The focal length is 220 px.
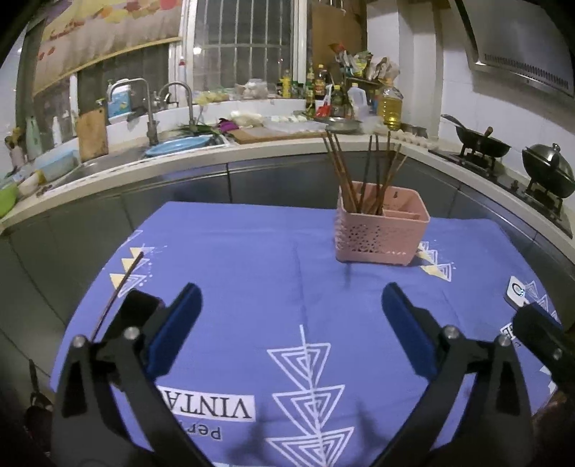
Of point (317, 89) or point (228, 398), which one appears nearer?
point (228, 398)

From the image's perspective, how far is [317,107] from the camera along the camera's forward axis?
115.3 cm

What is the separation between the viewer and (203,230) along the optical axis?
46.0 cm

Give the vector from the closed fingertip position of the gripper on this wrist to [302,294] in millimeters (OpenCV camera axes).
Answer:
(18, 66, 198)

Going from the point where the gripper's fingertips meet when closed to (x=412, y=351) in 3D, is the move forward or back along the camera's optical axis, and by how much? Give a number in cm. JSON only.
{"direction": "back", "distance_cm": 6.3}

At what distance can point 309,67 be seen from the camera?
111.7 centimetres

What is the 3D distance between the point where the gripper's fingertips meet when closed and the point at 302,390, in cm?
17.4

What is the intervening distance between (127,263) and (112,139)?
2.982ft

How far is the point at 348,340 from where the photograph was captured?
265mm

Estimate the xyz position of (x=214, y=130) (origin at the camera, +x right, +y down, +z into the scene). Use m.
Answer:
(-0.342, -0.433, 0.890)

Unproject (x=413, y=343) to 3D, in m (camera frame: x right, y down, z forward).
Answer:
(0.048, 0.046, 0.069)

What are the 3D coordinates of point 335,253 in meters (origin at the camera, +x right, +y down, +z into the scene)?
(0.081, 0.047, 0.395)

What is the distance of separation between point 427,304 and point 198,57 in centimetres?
150.3

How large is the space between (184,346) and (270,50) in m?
1.56

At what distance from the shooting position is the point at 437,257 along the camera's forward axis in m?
0.40

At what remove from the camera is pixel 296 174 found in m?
0.79

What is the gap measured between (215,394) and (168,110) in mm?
1175

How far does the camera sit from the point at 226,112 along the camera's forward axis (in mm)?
1010

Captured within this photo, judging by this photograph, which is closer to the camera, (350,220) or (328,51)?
(350,220)

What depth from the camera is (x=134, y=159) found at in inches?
25.80

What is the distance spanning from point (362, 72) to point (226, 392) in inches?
56.56

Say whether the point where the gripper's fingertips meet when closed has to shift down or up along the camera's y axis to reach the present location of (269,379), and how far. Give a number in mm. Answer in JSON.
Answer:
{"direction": "down", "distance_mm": 146}

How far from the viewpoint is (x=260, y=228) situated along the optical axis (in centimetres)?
47.5

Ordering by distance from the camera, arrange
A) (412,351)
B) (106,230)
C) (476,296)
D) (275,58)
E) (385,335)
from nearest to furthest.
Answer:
(412,351)
(385,335)
(476,296)
(106,230)
(275,58)

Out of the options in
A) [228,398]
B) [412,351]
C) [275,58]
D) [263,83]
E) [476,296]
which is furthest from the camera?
[275,58]

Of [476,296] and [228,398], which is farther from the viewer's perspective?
[476,296]

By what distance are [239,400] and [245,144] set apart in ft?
2.32
